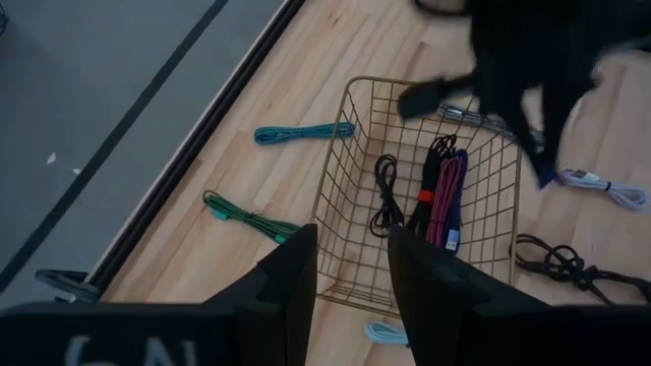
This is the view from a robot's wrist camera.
How far ahead of your fingertips is the basket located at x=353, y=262, counting only the way the gripper faces? Use centimeters.
Answer:
31.4 cm.
Up or down relative to the camera picture to get the arm pointing at the basket?
Answer:
Down.
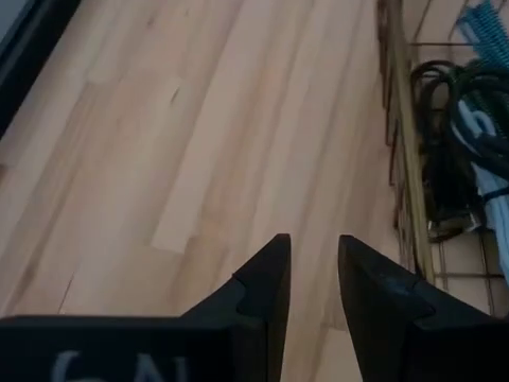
How far ahead of your fingertips is the basket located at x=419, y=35, counting only the way the gripper faces? Use centimeters.
Answer:
19.6 cm.
Up or down relative to the camera picture to get the arm pointing at the basket?
Answer:
Up.
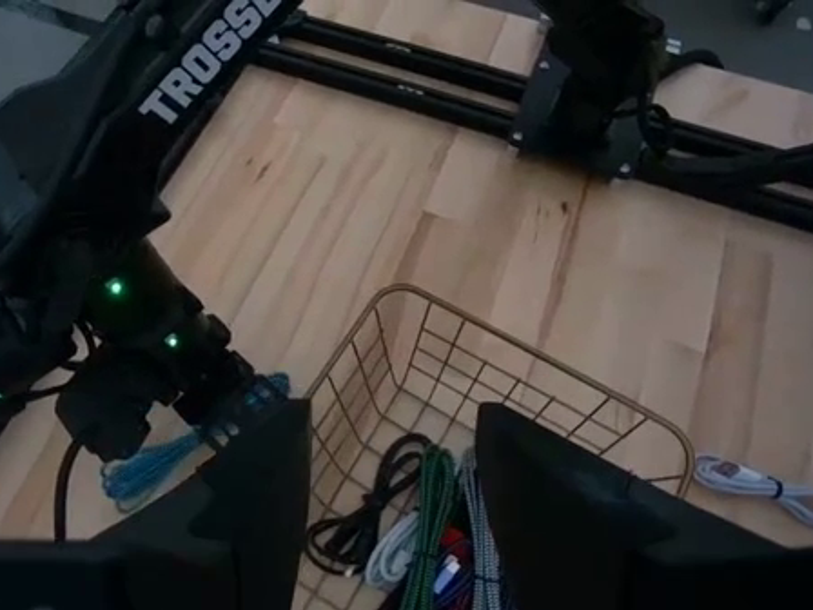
How far ahead of your fingertips is the basket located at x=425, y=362, counting only the way the gripper faces? Use centimeters.
Answer:
37.4 cm.
